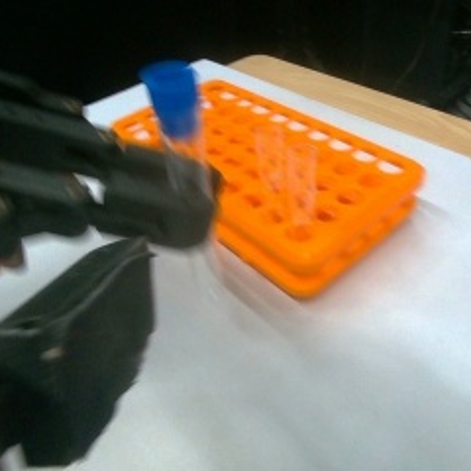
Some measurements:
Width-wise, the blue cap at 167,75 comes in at 1.4cm.
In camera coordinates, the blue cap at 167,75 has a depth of 12.7cm.
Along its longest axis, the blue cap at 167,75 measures 2.2cm.
